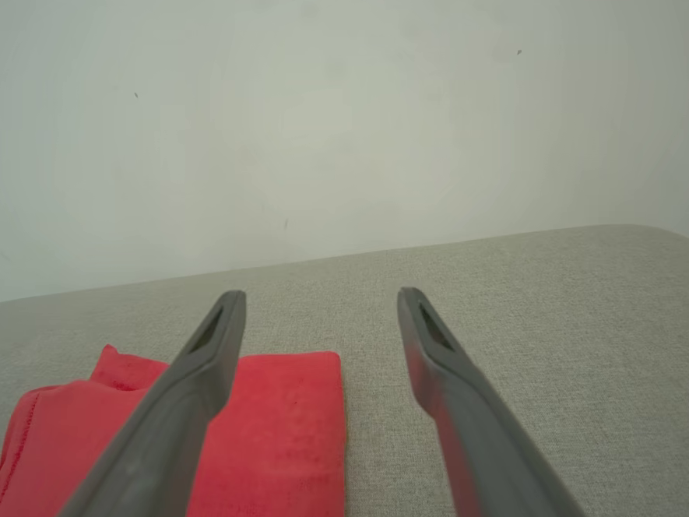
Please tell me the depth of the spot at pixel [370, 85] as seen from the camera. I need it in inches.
roughly 22.6 in

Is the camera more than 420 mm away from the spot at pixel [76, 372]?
no

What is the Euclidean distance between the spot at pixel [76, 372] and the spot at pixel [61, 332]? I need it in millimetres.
roughly 108 mm

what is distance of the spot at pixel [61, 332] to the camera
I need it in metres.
roughly 0.403 m

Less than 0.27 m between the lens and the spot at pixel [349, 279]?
no

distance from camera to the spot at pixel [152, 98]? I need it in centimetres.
roughly 60.4 cm

